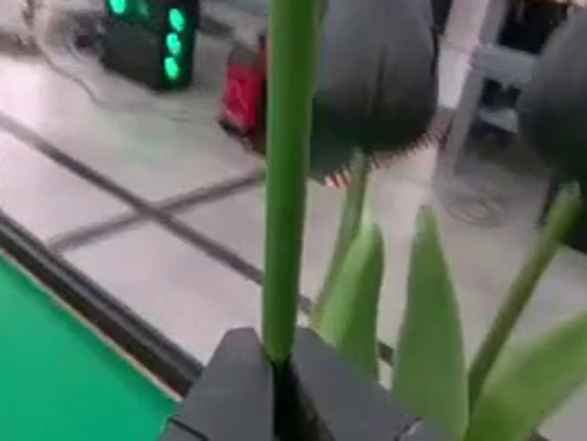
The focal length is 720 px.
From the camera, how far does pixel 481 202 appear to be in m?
3.055

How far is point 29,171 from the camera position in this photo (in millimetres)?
2541

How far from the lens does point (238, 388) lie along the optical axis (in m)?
0.081

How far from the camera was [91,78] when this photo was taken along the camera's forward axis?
353.2 centimetres

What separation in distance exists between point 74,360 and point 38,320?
54 millimetres

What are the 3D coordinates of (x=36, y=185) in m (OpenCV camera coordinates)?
(-0.915, -0.127, 2.464)

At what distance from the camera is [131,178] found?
2.646 m

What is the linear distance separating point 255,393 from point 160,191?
2.564 metres

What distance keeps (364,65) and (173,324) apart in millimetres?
1793

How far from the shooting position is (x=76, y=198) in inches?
95.81

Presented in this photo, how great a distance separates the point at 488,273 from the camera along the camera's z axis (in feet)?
8.375

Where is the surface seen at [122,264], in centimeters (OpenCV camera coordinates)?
(-51.8, 13.4, 212.3)

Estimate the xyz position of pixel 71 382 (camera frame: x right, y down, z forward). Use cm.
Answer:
(-15.2, 11.1, 47.3)

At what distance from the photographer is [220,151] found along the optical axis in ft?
9.813

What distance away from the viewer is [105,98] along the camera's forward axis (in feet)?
10.892
